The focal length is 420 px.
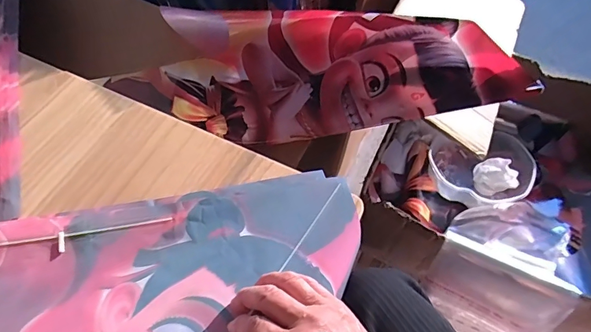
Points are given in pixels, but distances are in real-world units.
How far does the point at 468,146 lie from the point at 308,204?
0.26 metres

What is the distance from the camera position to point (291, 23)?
517 millimetres

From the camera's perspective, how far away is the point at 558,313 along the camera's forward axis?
1.540ft

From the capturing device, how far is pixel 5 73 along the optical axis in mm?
472

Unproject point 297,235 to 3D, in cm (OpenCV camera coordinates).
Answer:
(0.2, 6.6, 39.6)

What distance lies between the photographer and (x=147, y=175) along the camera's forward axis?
16.66 inches

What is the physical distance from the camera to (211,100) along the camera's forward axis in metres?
0.50

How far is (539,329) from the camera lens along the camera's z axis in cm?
48.3

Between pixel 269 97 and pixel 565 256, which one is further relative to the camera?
pixel 565 256

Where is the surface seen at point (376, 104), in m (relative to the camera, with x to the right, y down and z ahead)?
(0.101, -0.076, 0.521)

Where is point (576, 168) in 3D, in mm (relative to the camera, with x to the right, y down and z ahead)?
(476, 4, 712)

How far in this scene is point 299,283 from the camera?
329mm

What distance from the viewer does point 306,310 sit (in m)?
0.30

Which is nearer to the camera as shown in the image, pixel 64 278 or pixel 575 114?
pixel 64 278

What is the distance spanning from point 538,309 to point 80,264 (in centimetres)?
48.6

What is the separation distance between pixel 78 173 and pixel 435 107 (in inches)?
16.54

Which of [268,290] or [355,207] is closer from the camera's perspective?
[268,290]

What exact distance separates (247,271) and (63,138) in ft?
0.82

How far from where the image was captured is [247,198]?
0.41m

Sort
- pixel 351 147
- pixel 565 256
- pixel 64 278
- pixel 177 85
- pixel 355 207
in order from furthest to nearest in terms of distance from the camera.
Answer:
pixel 351 147, pixel 565 256, pixel 177 85, pixel 355 207, pixel 64 278

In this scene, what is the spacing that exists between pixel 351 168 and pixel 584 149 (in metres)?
0.48

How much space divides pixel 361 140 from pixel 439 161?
0.31 metres

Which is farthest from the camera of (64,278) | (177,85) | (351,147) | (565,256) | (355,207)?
(351,147)
